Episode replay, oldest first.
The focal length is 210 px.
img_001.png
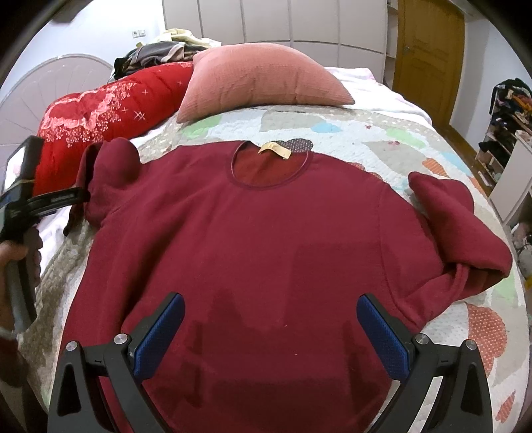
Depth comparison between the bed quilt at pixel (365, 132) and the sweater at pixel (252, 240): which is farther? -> The bed quilt.
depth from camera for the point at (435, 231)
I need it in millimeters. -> 164 millimetres.
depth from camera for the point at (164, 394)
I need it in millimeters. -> 103 millimetres.
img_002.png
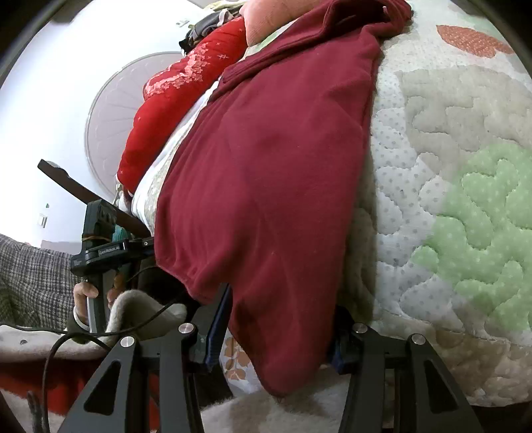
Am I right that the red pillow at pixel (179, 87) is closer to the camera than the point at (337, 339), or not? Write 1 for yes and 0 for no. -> 0
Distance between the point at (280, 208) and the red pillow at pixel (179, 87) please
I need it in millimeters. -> 671 millimetres.
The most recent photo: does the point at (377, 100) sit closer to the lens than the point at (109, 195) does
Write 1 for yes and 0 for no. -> 1
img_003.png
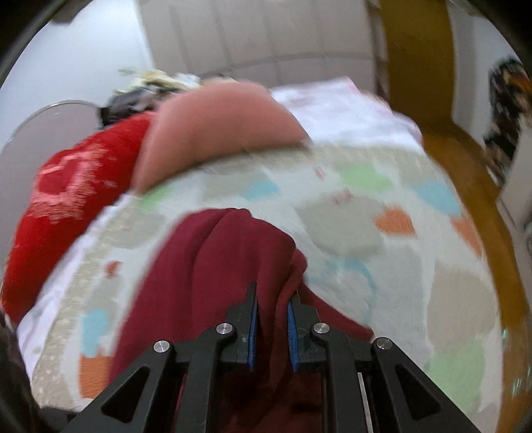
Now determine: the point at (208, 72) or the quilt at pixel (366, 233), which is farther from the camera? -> The point at (208, 72).
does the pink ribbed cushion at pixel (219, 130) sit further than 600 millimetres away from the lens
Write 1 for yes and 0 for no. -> 0
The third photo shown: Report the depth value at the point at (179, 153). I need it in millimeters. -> 376 millimetres.
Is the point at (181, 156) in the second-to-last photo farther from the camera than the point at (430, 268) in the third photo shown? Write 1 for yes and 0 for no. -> 1
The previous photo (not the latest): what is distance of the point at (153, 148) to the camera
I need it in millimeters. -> 539 millimetres.
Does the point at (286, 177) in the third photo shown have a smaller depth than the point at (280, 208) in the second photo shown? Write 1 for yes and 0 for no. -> 0
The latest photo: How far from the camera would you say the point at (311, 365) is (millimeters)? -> 62 millimetres.
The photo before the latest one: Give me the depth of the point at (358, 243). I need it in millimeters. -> 93 millimetres.
